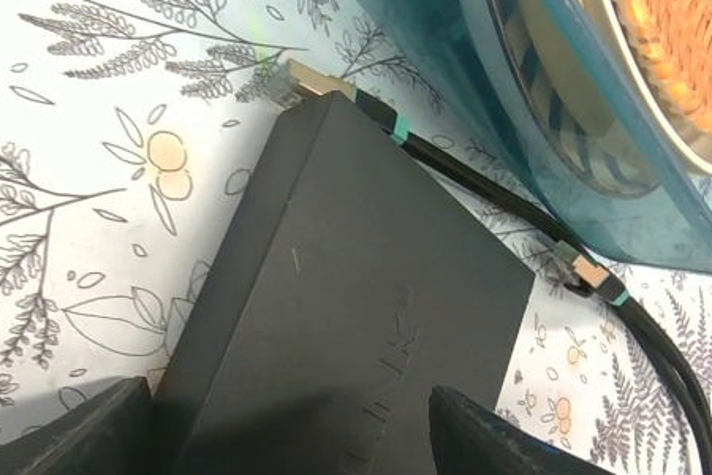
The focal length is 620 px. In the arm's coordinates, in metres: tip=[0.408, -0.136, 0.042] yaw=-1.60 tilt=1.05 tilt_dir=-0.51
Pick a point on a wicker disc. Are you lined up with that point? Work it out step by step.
Wicker disc: at (708, 5)
Spot straight below the gripper: (287, 398)
Gap right in the image ≈ 0.179 m
Gap up in the image ≈ 0.140 m
Image right, in the arm's axes = (cos(yaw), sin(yaw)) = (cos(-1.60), sin(-1.60)) = (-0.029, -1.000)
Image up, in the arm's axes = (-sin(yaw), cos(yaw)) = (1.000, -0.029)
Move = gap right × image right + gap up × image up = 0.179 × (-0.029, -1.000) + 0.140 × (1.000, -0.029) = (0.135, -0.183) m
New position = tip + move = (0.408, -0.136) + (0.135, -0.183) = (0.543, -0.319) m
Length of the move = √(0.135² + (-0.183)²) = 0.227 m
Lined up (within 0.02 m)? 0.227 ≥ 0.02, so no
